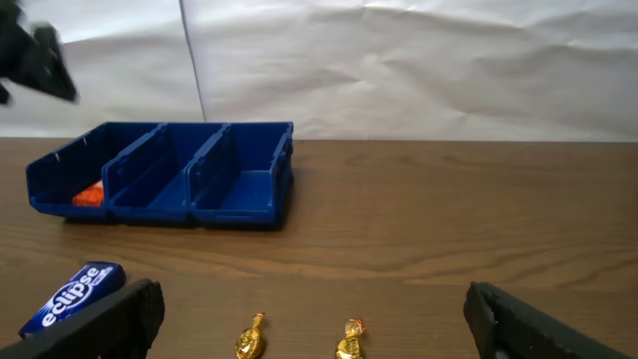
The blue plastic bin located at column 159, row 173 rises 82 millimetres from the table.
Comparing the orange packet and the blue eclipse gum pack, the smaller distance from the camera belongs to the blue eclipse gum pack.
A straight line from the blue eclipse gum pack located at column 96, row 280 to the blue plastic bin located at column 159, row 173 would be 192 millimetres long.
